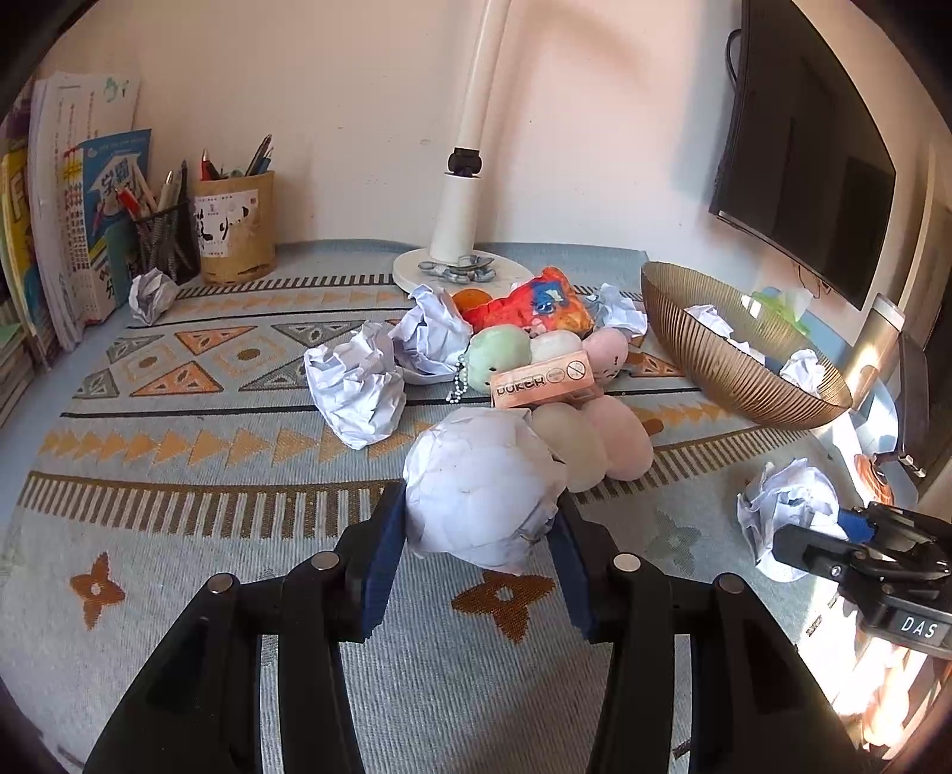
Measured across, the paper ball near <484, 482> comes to 4.7 cm.
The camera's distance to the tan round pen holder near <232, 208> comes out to 27.9 cm.
